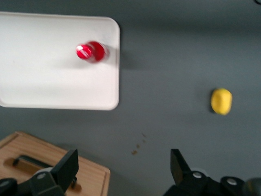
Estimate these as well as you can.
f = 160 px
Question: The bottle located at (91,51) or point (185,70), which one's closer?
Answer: bottle located at (91,51)

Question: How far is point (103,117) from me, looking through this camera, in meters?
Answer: 0.514

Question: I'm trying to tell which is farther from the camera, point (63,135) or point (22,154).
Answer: point (63,135)

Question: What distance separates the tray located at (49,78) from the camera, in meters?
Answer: 0.473

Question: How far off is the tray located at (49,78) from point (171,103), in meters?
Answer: 0.387

